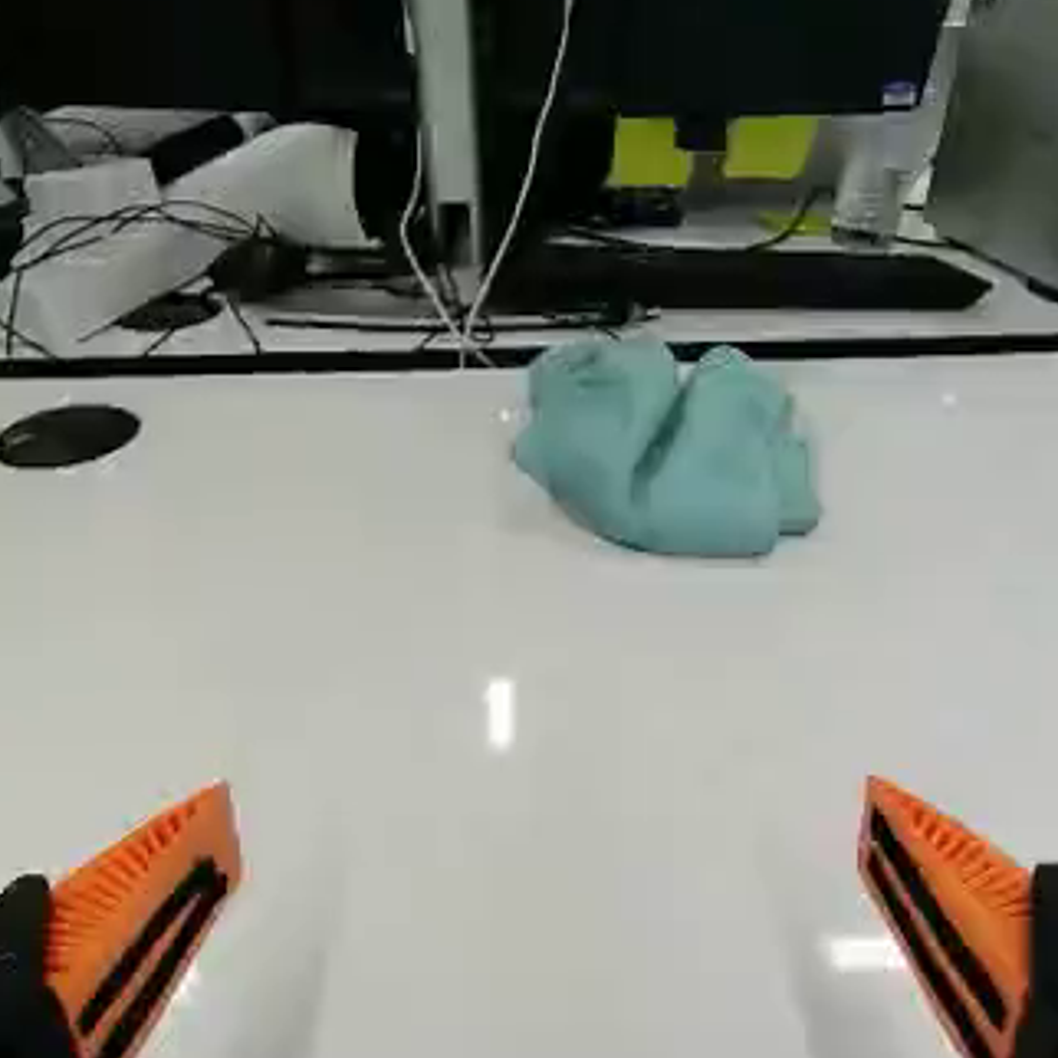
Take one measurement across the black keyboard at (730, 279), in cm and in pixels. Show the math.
Actual size ≈ 42.2 cm
Endpoints: (501, 279), (980, 279)
Apparent size = 980 − 501 = 479 px
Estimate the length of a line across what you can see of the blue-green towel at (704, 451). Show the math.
Actual size ≈ 17.7 cm
Endpoints: (518, 437), (809, 459)
Apparent size = √((809 − 518)² + (459 − 437)²) = 292 px
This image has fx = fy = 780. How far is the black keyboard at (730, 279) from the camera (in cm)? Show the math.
Distance from the camera = focal length × actual size / apparent size = 780 × 42.2 / 479 = 68.7 cm
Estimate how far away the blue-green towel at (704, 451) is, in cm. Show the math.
Distance from the camera = focal length × actual size / apparent size = 780 × 17.7 / 292 = 47.3 cm
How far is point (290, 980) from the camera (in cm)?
23.8
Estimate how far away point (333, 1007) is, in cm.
23.2
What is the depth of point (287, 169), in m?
0.601
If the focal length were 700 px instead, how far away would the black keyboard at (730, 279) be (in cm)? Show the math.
Distance from the camera = focal length × actual size / apparent size = 700 × 42.2 / 479 = 61.7 cm
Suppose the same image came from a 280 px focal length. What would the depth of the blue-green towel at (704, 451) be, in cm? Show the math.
Distance from the camera = focal length × actual size / apparent size = 280 × 17.7 / 292 = 17.0 cm
